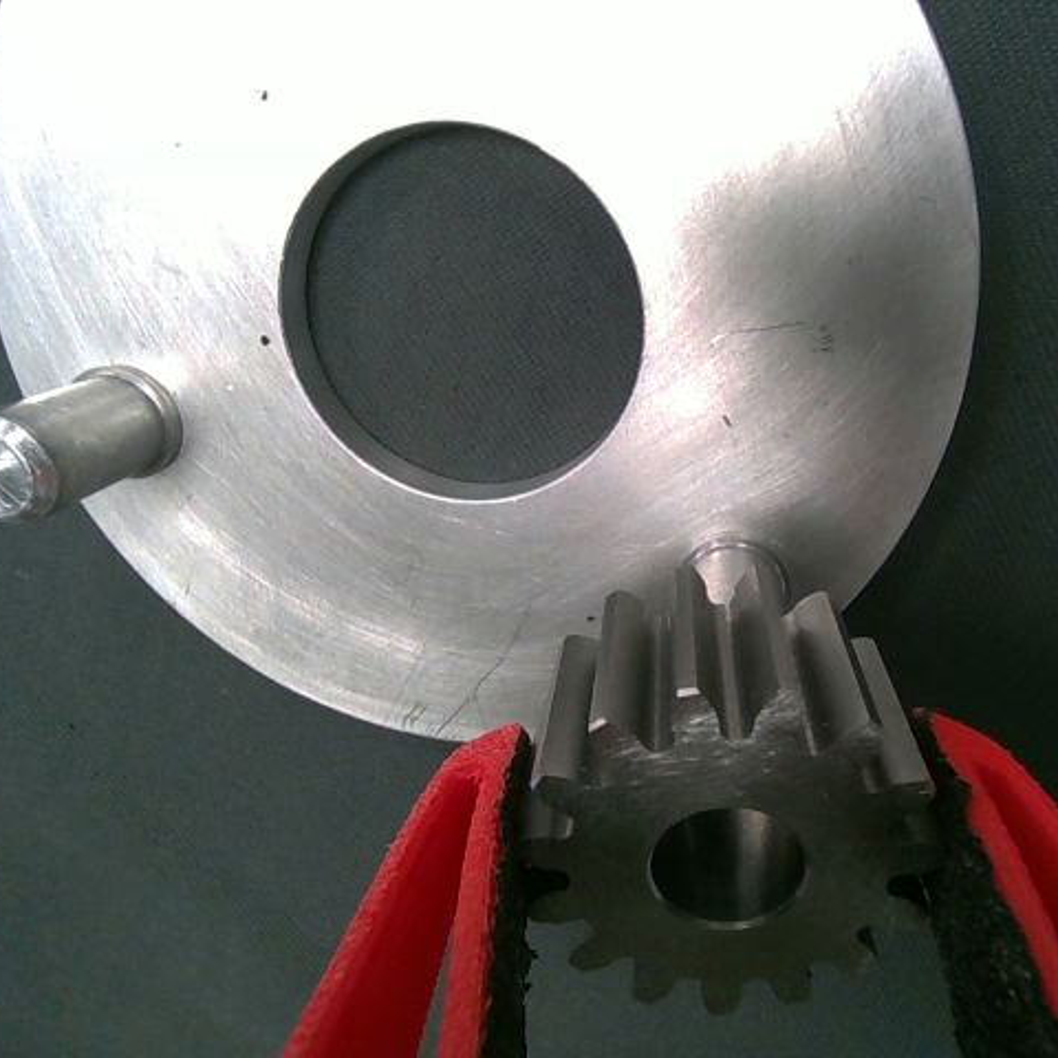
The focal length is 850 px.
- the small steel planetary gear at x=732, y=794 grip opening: 3.8 cm
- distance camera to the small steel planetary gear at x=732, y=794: 7.7 cm
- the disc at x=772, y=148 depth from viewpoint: 9.8 cm
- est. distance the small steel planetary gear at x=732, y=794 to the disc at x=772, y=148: 7.2 cm
